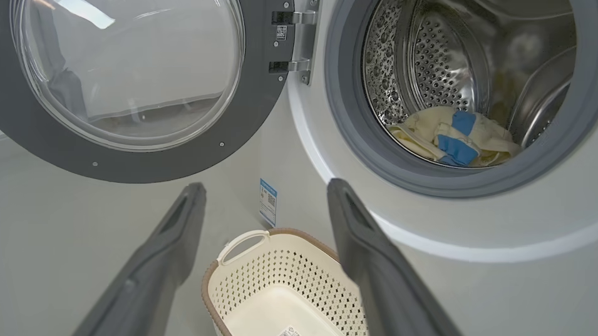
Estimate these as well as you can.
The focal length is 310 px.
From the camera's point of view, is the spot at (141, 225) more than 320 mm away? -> Yes
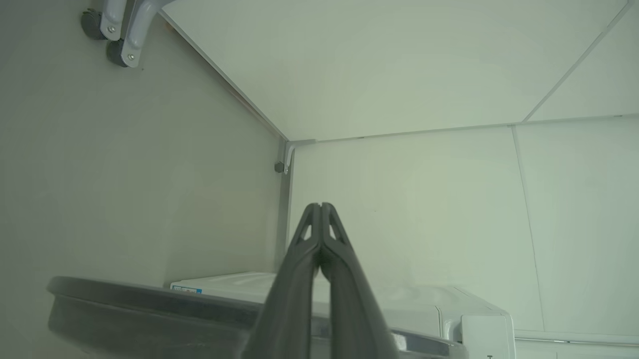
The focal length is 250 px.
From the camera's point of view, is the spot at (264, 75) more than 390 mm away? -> Yes
